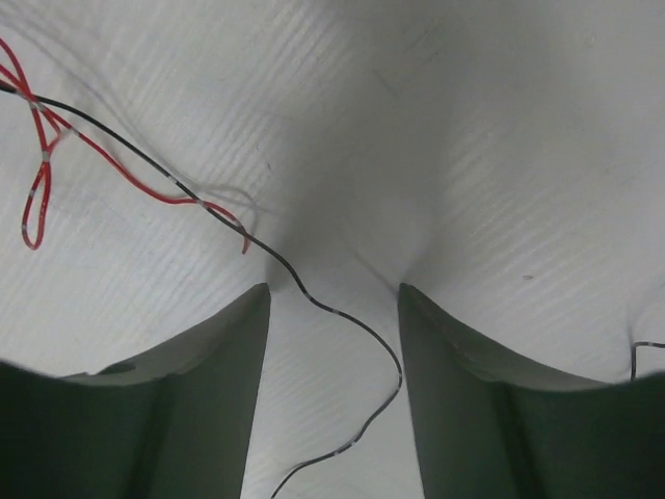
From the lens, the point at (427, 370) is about 106 mm away.
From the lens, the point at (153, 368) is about 78 mm away.
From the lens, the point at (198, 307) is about 174 mm away.
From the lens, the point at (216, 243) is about 159 mm away.
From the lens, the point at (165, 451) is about 65 mm away.
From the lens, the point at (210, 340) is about 96 mm away.
